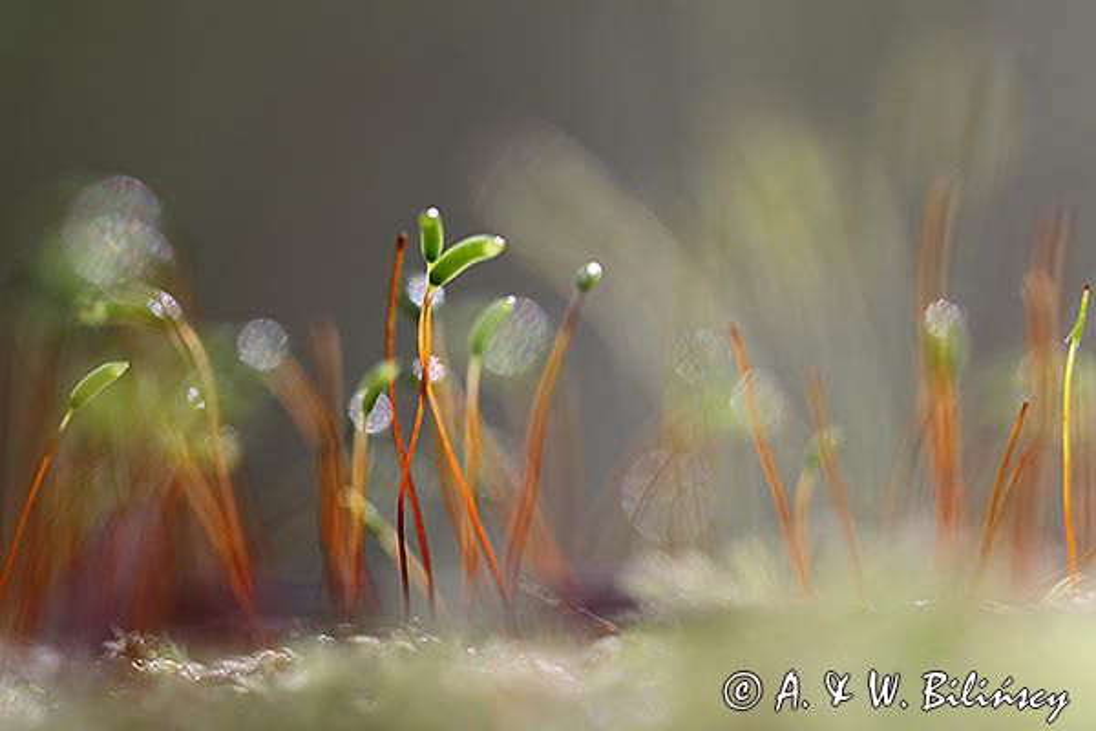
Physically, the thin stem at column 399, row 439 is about 1.4 centimetres in length.
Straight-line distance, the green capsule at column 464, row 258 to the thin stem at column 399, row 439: 0.9 centimetres.
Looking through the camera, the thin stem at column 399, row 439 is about 6.9 centimetres away.
